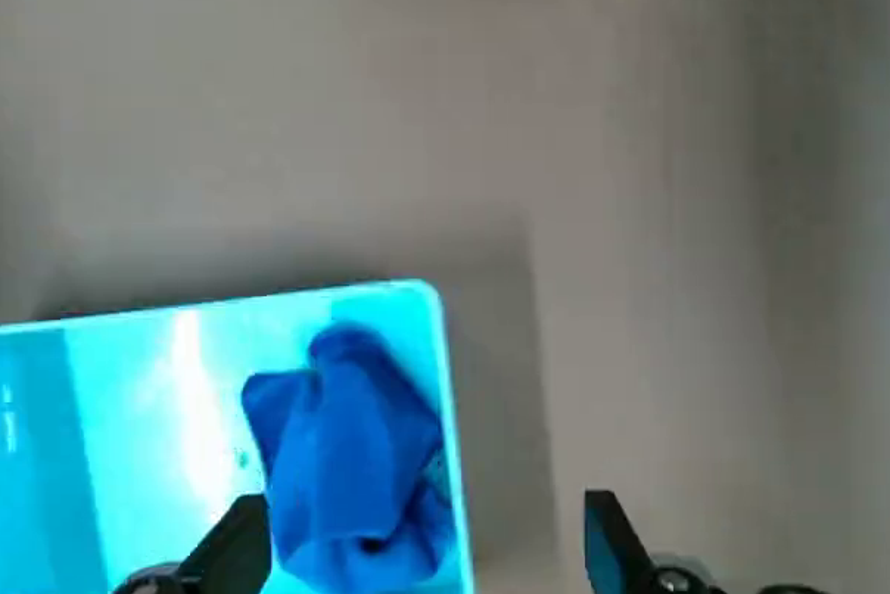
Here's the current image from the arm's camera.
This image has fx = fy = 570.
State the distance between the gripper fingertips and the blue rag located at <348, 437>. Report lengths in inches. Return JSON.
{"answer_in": 8.3}
